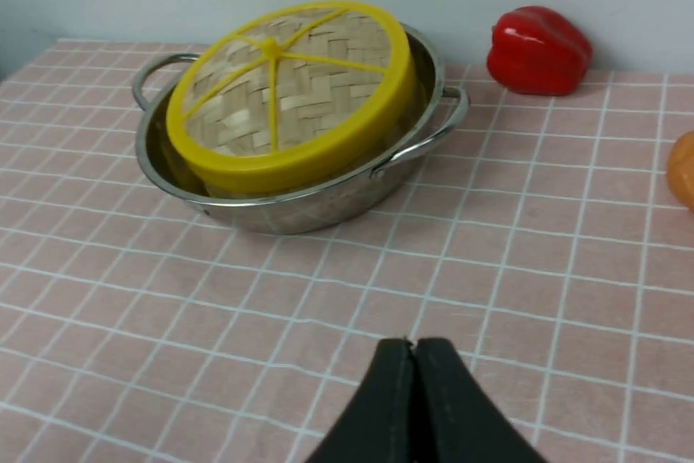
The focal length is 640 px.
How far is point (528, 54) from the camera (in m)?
0.579
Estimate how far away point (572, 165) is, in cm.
53.8
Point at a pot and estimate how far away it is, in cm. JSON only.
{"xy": [302, 211], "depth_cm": 49.8}
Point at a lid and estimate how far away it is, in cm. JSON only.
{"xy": [292, 94], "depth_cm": 51.4}
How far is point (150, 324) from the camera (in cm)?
52.2
